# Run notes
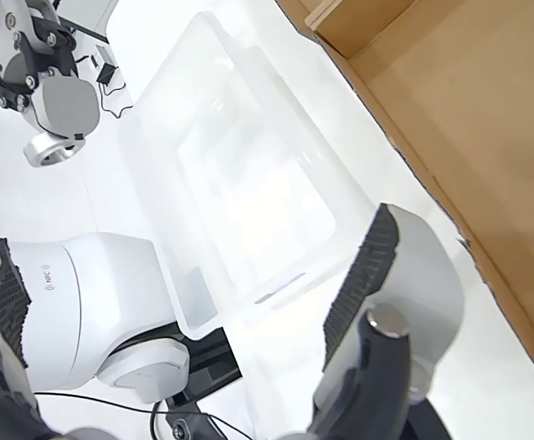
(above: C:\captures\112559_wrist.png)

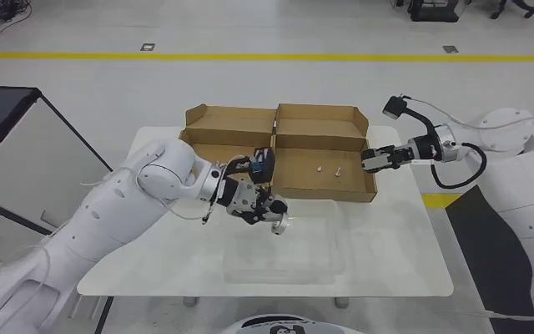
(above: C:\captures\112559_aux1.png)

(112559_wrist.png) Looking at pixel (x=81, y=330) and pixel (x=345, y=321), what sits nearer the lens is pixel (x=345, y=321).
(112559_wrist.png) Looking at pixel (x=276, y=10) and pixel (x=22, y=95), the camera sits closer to pixel (x=22, y=95).
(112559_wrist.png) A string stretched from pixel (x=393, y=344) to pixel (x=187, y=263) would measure 36.6 centimeters.
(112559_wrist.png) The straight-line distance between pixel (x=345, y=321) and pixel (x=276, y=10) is 45.4 centimeters.
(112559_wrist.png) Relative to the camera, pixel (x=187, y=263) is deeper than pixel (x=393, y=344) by 34.4 centimeters.
